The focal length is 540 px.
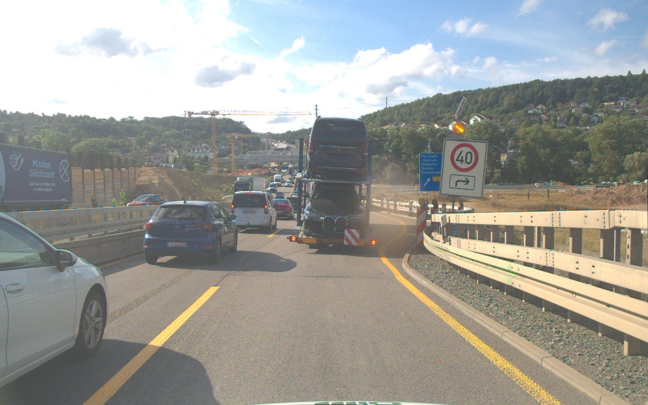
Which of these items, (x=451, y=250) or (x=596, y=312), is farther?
(x=451, y=250)

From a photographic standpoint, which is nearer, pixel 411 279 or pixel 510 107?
pixel 411 279

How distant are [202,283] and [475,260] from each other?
491 centimetres

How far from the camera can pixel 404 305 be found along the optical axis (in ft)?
27.2

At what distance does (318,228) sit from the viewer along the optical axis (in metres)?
15.5

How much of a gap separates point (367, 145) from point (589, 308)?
434 inches

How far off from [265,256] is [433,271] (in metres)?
5.16

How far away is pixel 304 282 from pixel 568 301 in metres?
5.43

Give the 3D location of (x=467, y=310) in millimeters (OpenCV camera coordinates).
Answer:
(1931, 1477, 7610)

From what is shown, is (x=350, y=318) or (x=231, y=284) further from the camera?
(x=231, y=284)

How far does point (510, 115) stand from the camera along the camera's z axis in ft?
50.9

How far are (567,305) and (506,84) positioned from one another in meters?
10.6

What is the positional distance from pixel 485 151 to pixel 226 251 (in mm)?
7809

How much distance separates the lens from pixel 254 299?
8556 mm

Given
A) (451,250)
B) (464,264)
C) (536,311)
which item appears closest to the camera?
(536,311)

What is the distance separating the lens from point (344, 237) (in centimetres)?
1704

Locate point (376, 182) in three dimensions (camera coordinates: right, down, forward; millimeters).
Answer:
(1408, -477, 16198)

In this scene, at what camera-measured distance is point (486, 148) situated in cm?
1567

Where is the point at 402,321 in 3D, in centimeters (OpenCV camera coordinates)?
(94, 151, 703)

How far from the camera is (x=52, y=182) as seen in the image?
32809 mm

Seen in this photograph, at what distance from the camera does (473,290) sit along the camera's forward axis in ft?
30.3

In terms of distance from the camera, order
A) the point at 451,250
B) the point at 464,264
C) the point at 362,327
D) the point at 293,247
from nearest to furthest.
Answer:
the point at 362,327, the point at 464,264, the point at 451,250, the point at 293,247

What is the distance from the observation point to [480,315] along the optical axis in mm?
7095
